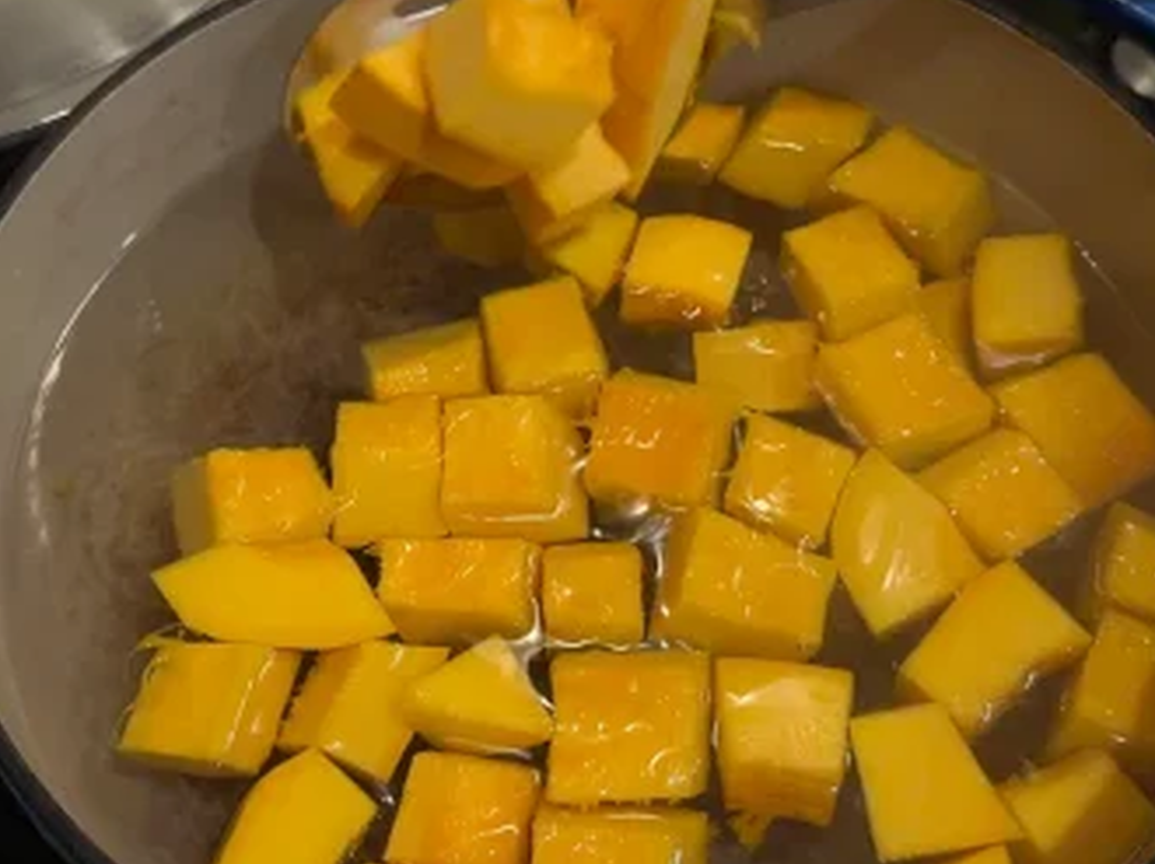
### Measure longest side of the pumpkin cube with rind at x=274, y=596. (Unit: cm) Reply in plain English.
5 cm or so.

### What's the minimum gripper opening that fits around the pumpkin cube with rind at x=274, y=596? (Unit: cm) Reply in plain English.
Around 2 cm across.

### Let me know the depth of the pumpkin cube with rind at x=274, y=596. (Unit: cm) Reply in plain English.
It's roughly 56 cm from the lens.

